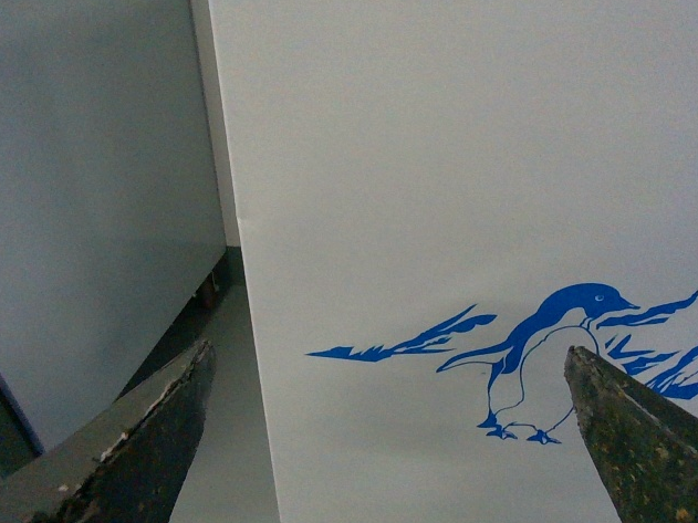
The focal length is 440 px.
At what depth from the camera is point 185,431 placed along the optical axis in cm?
8.5

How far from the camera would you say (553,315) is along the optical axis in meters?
0.250

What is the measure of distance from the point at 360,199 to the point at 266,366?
0.140 metres

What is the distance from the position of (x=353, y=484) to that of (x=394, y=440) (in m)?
0.063

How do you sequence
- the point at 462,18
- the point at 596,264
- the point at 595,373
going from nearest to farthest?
the point at 595,373 < the point at 462,18 < the point at 596,264

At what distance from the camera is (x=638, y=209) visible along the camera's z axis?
217 millimetres

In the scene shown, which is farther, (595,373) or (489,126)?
(489,126)

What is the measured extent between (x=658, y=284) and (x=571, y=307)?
1.78 inches

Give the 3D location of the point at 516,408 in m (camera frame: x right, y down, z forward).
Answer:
(0.110, 0.096, 0.287)

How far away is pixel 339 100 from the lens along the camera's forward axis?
205 millimetres

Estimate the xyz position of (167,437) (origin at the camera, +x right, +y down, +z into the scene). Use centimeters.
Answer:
(-3.2, 3.2, 7.8)

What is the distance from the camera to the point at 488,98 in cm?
19.9

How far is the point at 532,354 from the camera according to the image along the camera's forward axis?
10.36 inches

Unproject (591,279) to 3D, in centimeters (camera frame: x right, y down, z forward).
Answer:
(13.1, 1.0, 23.8)

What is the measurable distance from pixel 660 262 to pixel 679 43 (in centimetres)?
10.6

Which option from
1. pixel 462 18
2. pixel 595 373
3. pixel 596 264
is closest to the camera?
pixel 595 373

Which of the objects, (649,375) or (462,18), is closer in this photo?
(462,18)

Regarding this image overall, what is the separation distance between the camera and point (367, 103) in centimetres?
20.5

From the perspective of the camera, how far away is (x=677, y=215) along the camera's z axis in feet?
0.710

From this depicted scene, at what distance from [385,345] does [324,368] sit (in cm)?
4.6

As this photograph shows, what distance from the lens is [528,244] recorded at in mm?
232

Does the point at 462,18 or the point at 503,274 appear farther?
the point at 503,274

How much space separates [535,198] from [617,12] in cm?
8.3
